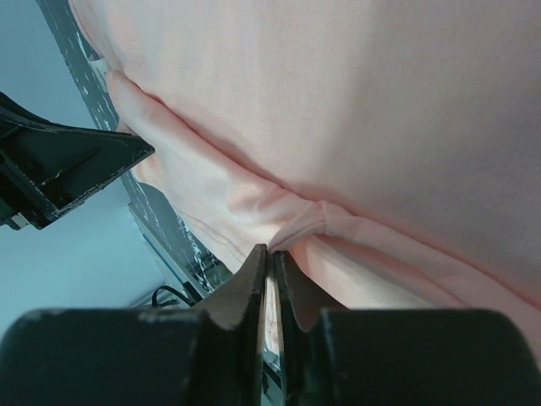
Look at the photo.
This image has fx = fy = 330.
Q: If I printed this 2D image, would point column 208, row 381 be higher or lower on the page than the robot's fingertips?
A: Lower
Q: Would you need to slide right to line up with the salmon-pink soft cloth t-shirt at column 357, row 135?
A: Yes
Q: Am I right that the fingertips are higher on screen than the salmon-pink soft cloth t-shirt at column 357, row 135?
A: No
